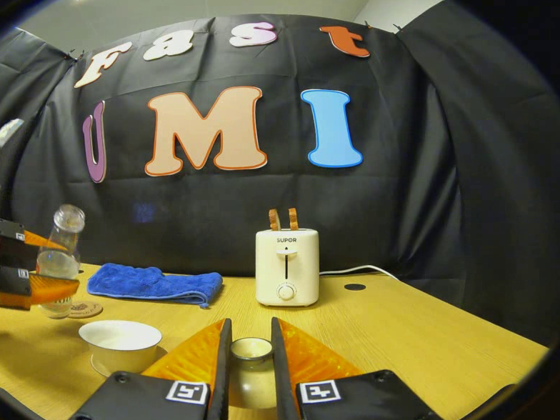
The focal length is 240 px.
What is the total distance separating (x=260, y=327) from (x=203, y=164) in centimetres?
53.9

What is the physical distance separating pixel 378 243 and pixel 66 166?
119.1cm

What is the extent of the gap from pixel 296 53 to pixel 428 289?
1.034m

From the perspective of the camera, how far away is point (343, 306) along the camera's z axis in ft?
1.370

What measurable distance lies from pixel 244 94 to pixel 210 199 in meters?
0.409

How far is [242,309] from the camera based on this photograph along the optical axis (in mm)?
419

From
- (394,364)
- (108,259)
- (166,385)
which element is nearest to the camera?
(166,385)

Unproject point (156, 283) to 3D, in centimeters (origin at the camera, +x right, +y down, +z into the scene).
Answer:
(-28.9, 19.6, 46.1)

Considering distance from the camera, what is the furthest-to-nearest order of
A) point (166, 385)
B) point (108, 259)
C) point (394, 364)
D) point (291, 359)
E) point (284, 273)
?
1. point (108, 259)
2. point (284, 273)
3. point (394, 364)
4. point (291, 359)
5. point (166, 385)

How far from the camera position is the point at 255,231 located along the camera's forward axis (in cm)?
67.6

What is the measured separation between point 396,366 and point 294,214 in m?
0.416

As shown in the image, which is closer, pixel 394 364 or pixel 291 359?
pixel 291 359

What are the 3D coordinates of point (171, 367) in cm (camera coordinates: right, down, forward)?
(-4.5, 7.7, 6.9)

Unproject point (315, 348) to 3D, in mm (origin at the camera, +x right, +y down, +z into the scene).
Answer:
(20, 79, 97)

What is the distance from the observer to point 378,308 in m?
0.387

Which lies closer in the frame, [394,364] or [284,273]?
[394,364]

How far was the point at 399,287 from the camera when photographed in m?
0.509

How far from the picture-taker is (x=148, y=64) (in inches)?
25.59

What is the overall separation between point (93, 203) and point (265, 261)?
26.84 inches

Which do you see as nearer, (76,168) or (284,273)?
(284,273)

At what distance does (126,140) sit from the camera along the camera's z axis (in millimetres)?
635

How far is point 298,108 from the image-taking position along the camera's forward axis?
0.672m

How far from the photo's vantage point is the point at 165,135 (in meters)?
0.644
